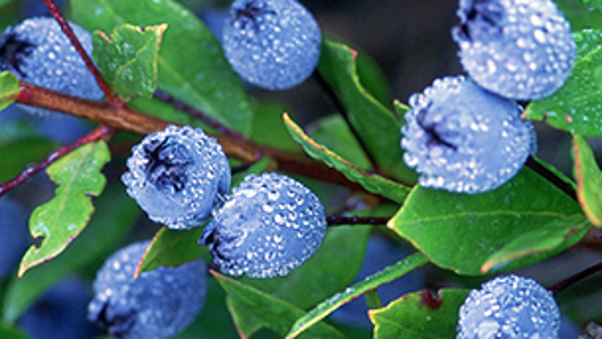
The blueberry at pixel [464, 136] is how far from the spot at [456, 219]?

around 1.1 centimetres

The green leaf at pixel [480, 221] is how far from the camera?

around 11.7 centimetres

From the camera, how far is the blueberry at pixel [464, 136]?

around 10.6 centimetres

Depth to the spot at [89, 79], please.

around 13.8 centimetres

